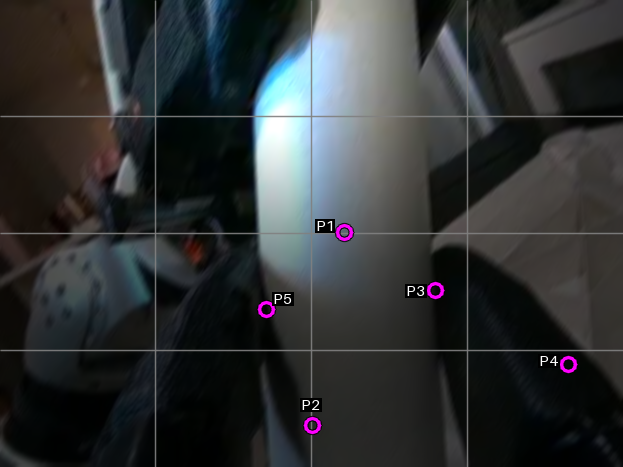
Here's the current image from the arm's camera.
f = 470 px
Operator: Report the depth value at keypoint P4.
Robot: Around 6.9 centimeters.
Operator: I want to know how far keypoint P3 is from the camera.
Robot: Approximately 9.8 centimeters.
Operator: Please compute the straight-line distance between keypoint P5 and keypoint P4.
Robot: Roughly 5.5 centimeters.
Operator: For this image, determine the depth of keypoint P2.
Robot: 9.1 centimeters, roughly.
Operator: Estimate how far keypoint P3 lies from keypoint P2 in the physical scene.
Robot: Around 3.7 centimeters, point to point.
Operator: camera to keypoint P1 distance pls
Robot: Approximately 9.0 centimeters.
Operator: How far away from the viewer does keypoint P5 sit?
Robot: I'd say 9.7 centimeters.
